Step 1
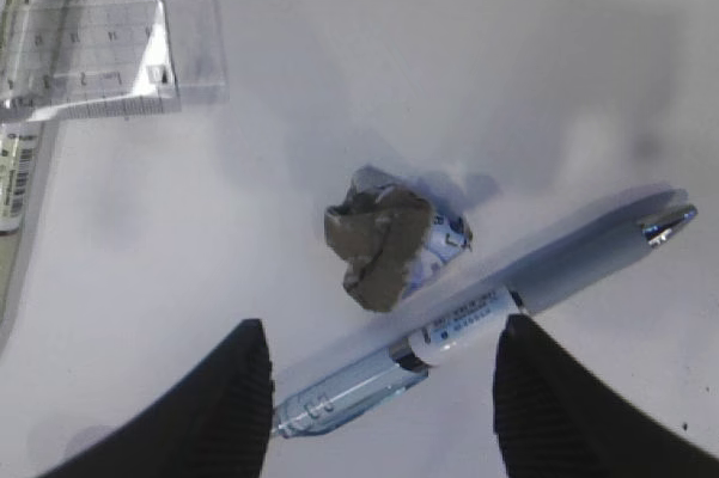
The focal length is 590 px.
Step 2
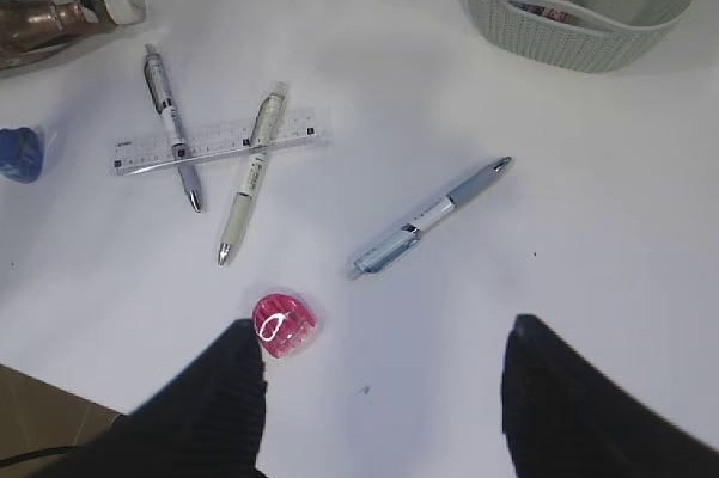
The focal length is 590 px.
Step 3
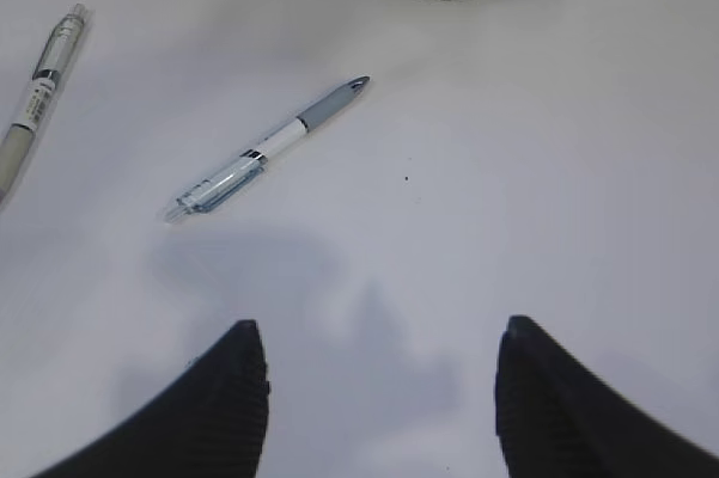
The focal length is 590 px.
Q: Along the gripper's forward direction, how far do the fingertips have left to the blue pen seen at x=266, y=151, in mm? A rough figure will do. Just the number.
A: 222
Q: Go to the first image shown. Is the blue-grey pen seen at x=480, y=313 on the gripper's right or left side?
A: right
